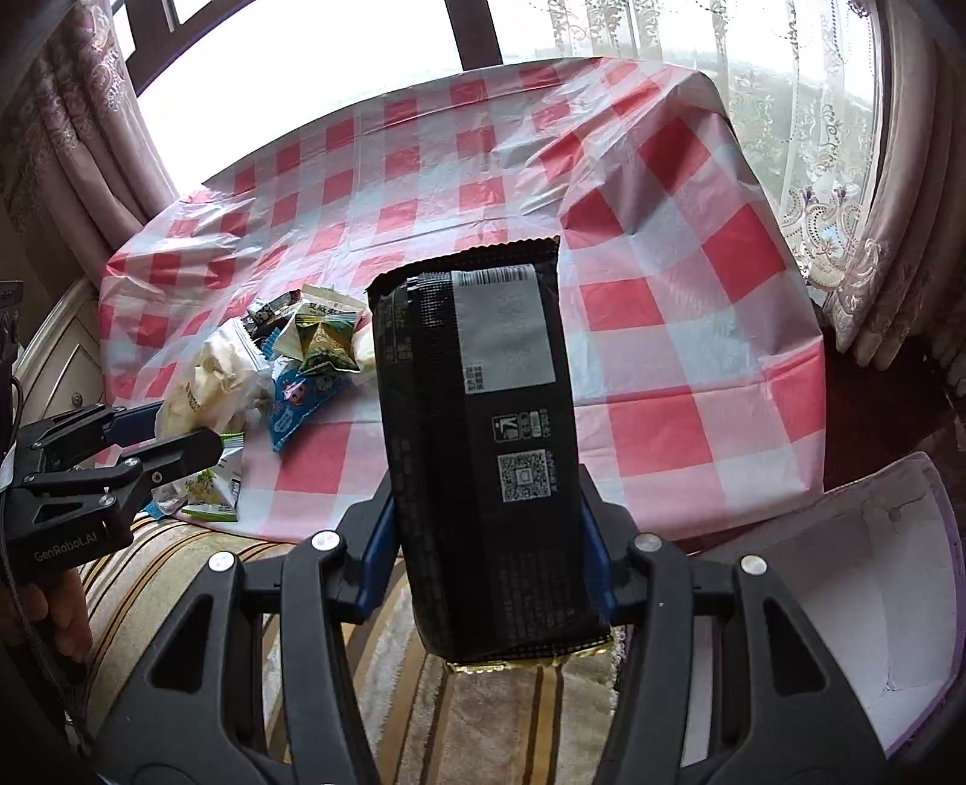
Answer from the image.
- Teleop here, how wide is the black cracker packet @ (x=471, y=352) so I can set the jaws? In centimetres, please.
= 5.1
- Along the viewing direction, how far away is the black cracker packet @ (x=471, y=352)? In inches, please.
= 3.9
